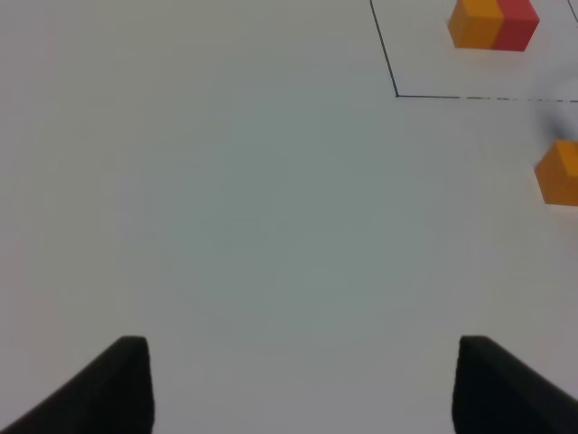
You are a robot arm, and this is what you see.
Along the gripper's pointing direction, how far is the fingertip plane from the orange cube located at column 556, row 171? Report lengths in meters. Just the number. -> 0.336
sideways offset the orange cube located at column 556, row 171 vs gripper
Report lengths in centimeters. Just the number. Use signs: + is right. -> +21.7
